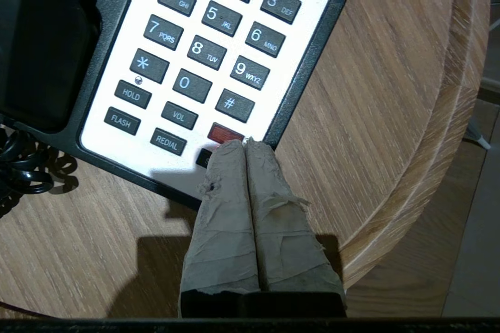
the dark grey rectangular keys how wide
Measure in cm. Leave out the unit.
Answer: 1.0
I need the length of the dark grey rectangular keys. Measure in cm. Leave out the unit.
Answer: 1.4
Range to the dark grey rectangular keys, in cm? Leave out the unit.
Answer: 12.7
